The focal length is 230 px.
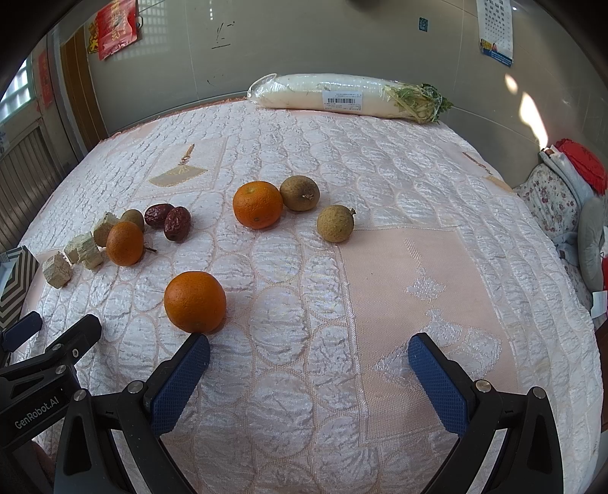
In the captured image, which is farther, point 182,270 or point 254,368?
point 182,270

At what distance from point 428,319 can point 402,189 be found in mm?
125

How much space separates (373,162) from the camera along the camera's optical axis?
0.216m

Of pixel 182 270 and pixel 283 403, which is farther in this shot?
pixel 182 270

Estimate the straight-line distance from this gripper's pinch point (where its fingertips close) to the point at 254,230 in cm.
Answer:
8.0

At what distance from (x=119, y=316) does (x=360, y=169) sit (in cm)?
23.5

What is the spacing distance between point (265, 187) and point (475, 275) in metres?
0.156

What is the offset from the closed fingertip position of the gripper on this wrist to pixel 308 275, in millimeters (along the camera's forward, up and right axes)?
(7, 33, 1)

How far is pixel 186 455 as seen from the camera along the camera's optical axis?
0.075m

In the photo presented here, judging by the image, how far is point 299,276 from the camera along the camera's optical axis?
0.446 ft

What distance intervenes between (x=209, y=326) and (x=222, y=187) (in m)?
0.138

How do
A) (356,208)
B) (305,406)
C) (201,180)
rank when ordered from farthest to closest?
(201,180)
(356,208)
(305,406)

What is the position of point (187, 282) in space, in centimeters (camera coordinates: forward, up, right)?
(10.0, -0.6, -5.5)

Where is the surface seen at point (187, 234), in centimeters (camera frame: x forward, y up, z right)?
(16.0, 2.7, -8.9)

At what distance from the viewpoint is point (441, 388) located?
0.070 meters

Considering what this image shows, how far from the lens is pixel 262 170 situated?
207mm

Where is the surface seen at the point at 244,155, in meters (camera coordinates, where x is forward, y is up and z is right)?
(0.230, 0.125, -0.066)

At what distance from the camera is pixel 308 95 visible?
0.286m

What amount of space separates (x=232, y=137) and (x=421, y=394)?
1.090 ft

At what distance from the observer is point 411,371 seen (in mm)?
100

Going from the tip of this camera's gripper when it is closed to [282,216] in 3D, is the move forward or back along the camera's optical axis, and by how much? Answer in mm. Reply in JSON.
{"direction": "forward", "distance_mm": 37}

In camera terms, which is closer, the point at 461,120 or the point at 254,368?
the point at 254,368

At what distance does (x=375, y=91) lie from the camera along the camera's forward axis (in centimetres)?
26.4

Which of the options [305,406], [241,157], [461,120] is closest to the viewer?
[305,406]

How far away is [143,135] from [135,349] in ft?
1.475

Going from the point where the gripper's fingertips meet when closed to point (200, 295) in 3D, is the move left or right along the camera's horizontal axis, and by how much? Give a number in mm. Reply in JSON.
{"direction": "left", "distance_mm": 49}

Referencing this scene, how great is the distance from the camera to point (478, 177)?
8.24 inches
